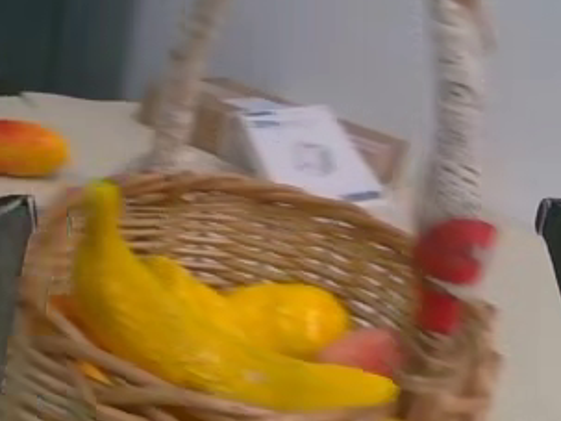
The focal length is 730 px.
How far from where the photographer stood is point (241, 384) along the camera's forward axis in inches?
10.81

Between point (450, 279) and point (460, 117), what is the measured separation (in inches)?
1.78

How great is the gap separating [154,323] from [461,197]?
124 millimetres

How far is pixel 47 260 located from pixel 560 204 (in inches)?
8.62

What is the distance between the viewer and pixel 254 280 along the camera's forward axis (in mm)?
392

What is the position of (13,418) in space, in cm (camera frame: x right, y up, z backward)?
(-8.4, -6.5, -22.8)

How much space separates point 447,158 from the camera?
0.210m

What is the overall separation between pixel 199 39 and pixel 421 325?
18.4 cm

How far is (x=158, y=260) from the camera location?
330 millimetres

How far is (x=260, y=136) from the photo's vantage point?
73.1 centimetres

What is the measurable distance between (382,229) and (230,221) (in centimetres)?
7.8

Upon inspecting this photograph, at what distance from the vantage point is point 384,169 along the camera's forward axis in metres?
0.836

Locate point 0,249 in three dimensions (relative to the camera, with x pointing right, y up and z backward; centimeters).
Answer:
(-3.4, -0.5, -8.6)

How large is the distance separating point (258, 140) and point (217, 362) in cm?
46.6

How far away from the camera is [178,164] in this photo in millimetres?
363

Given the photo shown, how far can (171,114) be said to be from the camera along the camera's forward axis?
1.146ft

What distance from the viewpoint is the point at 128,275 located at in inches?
10.20

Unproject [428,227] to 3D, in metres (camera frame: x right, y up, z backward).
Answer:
(0.042, -0.004, -0.211)
